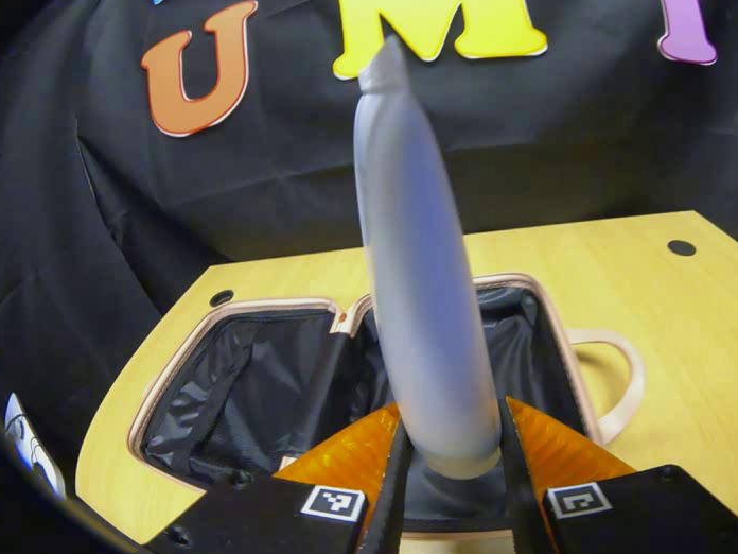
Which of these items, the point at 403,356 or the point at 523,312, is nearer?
the point at 403,356

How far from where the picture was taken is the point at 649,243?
404 mm

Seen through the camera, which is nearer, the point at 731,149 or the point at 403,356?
the point at 403,356

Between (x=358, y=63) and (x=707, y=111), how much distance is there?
64.1 cm

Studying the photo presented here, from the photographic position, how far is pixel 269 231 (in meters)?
0.654

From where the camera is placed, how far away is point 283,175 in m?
0.573

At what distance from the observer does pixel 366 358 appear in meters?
0.353

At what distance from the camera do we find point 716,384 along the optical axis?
187mm

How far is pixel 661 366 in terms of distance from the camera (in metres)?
0.241

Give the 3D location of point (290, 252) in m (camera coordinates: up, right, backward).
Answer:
(0.055, -0.164, -0.676)

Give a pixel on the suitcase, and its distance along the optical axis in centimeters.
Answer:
(250, 382), 33.6 centimeters

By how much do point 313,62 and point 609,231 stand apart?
1.986ft

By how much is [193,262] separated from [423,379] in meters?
0.808

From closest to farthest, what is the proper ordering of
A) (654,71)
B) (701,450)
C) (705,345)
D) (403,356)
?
(403,356) < (701,450) < (705,345) < (654,71)

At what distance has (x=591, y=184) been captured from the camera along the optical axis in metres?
0.461

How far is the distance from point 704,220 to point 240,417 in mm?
834

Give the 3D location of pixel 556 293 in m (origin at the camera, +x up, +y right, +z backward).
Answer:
(-0.028, 0.245, -0.393)

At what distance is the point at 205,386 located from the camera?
345 millimetres
